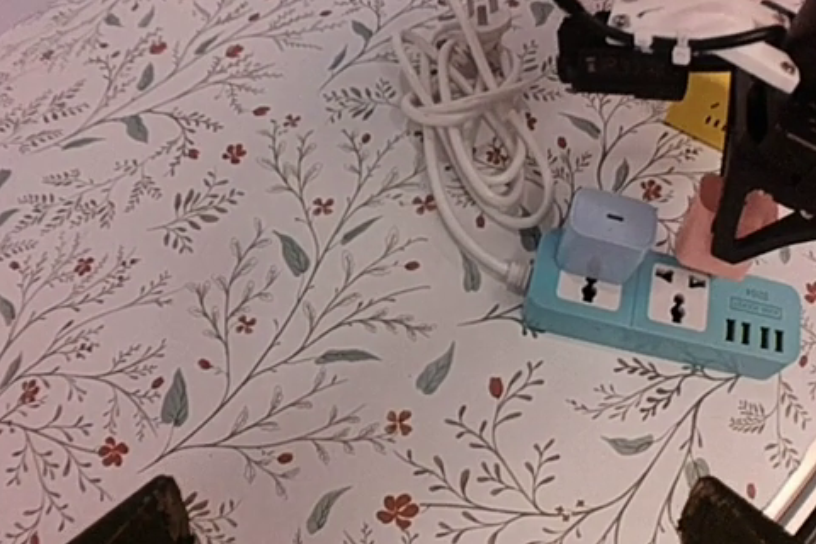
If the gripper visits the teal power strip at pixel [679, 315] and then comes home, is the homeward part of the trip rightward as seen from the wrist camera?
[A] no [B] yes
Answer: A
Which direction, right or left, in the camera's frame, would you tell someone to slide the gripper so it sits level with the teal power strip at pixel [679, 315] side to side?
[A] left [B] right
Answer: B
